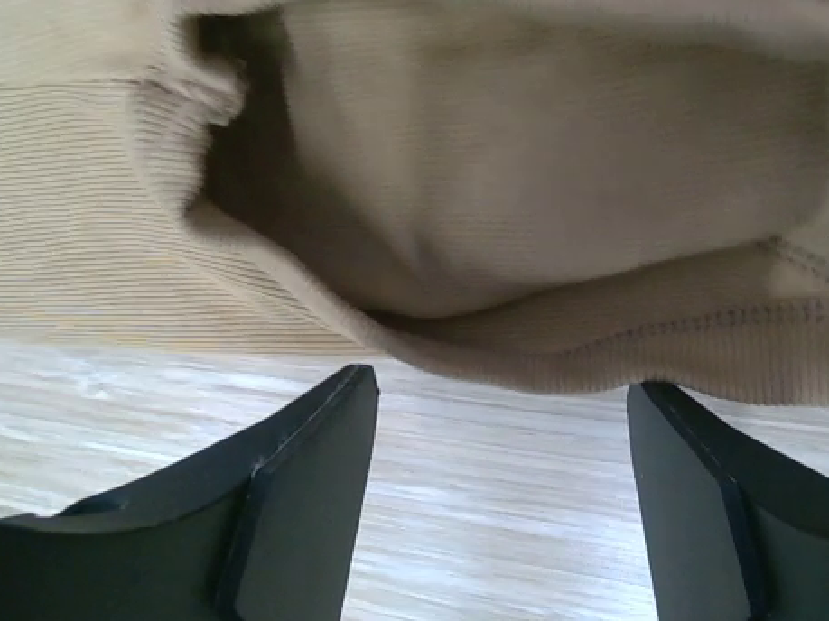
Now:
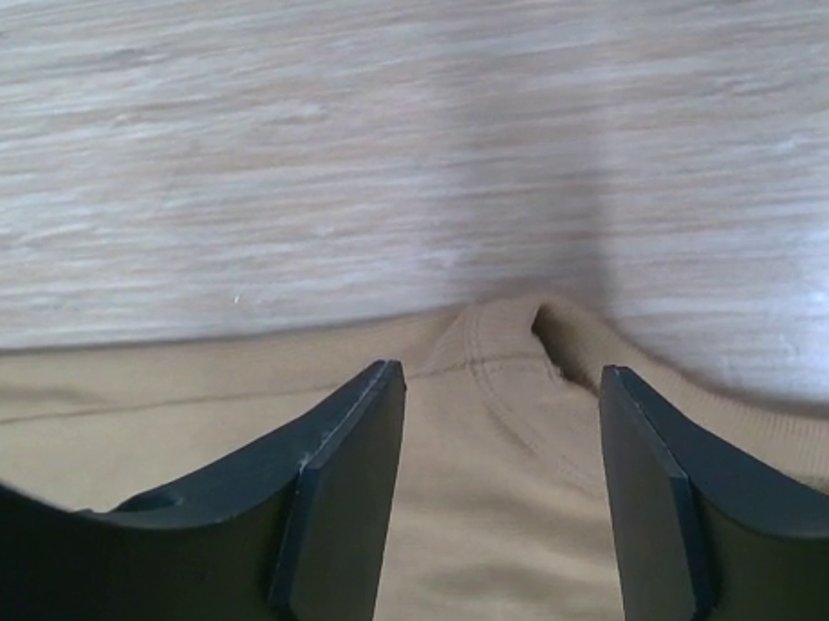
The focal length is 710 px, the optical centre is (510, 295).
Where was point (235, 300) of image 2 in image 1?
out of view
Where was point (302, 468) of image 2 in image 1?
on the gripper
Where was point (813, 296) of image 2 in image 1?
out of view
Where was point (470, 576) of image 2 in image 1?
out of view
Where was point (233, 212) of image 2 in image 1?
out of view
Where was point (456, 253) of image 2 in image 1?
out of view
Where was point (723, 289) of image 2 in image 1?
out of view
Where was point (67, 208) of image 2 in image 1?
out of view
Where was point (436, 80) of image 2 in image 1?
out of view
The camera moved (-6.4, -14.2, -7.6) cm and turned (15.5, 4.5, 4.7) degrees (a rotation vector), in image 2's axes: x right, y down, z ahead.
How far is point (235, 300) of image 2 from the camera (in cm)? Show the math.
Same point in image 1: out of view, so can't triangulate
Depth by eye ≈ 22.0 cm
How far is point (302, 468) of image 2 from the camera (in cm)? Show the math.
Same point in image 1: it moves with the camera, so can't triangulate
Depth by eye ≈ 8.7 cm
